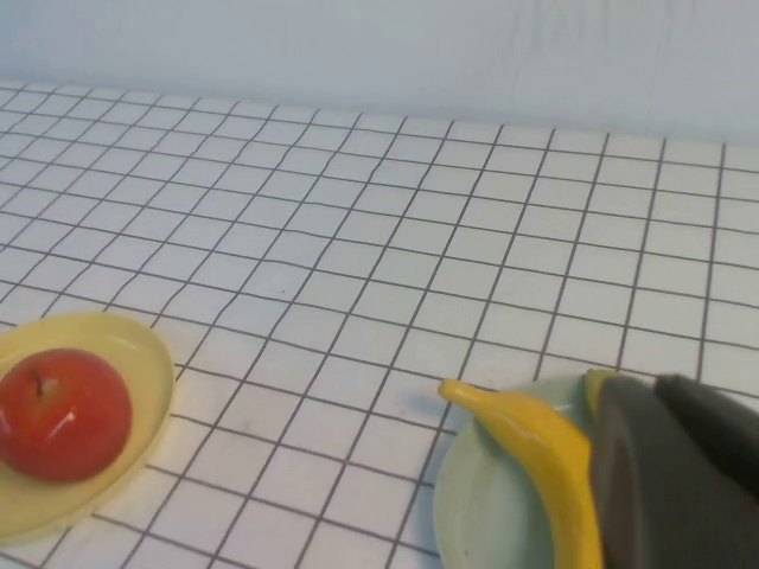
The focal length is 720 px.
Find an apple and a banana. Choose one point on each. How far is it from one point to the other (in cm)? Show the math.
Apple: at (64, 400), depth ~ 43.1 cm
Banana: at (525, 426), depth ~ 40.9 cm
Gap across the image ~ 27.0 cm
Depth gap = 43.1 - 40.9 = 2.2 cm
Straight-line distance = sqrt(gap across the image**2 + depth gap**2) = sqrt(27.0**2 + 2.2**2) = 27.1 cm
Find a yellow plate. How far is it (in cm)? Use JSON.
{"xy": [36, 509], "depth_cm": 46.6}
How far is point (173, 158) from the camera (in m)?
0.76
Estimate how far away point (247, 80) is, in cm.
77.9
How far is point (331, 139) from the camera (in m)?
0.74
